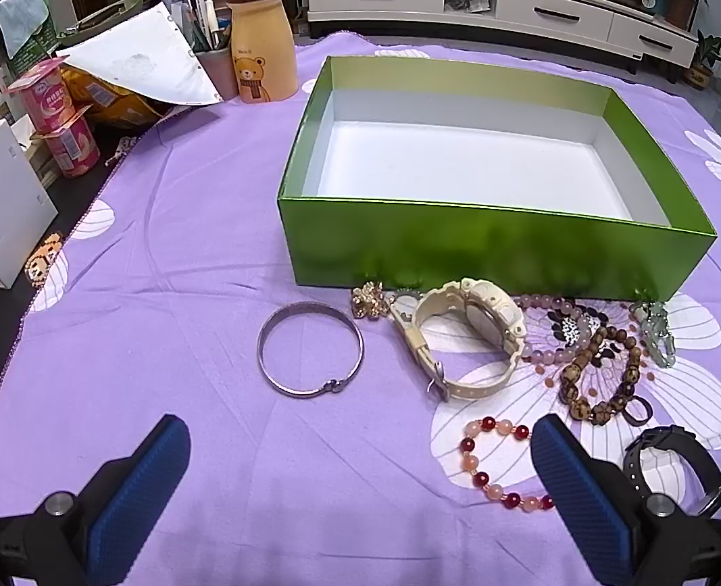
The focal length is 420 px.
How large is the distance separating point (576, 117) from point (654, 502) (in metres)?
0.39

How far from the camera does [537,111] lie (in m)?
0.35

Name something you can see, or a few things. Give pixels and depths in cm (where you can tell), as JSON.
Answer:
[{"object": "silver bangle", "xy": [309, 349]}, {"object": "purple flowered cloth", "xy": [197, 247], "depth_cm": 28.9}]

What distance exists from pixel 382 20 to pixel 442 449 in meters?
1.90

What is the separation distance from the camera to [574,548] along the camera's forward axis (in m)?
0.16

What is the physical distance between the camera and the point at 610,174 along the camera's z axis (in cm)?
33.6

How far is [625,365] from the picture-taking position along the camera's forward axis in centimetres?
22.6

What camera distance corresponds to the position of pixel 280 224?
0.986 ft

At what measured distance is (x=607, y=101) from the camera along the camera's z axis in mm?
324

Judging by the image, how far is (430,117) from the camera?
0.37 m

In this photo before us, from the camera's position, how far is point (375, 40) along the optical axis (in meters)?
1.63

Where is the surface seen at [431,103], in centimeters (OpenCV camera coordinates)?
(6.7, -17.9, 35.9)

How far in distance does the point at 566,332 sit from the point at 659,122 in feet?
1.41

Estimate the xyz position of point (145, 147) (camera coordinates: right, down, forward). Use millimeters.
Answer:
(-226, -155, 377)

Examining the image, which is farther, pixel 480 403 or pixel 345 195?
pixel 345 195

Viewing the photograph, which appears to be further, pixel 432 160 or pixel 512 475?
pixel 432 160

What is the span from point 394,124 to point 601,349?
0.28m

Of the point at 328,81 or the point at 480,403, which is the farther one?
the point at 328,81
